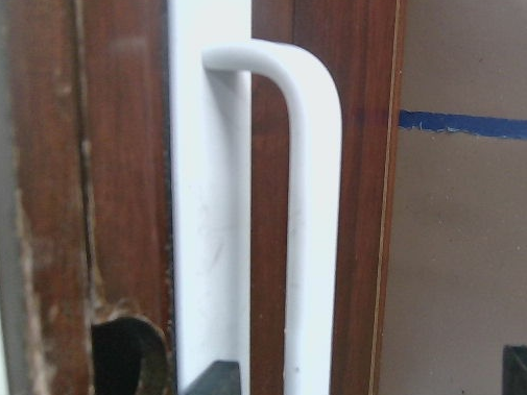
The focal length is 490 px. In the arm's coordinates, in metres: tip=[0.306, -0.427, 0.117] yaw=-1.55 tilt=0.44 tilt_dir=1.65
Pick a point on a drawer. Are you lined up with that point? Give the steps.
Drawer: at (345, 29)
Going straight down, the gripper lands at: (367, 361)
Gap right in the image ≈ -0.024 m
Gap up in the image ≈ 0.116 m
Image right, in the arm's axes = (cos(yaw), sin(yaw)) = (cos(-1.55), sin(-1.55)) = (0.021, -1.000)
Image up, in the arm's axes = (-sin(yaw), cos(yaw)) = (1.000, 0.021)
Move = gap right × image right + gap up × image up = -0.024 × (0.021, -1.000) + 0.116 × (1.000, 0.021) = (0.115, 0.026) m
Target = tip + move = (0.306, -0.427) + (0.115, 0.026) = (0.421, -0.401) m
Length of the move = √(0.115² + 0.026²) = 0.118 m
Lined up (within 0.02 m)? 0.118 ≥ 0.02, so no
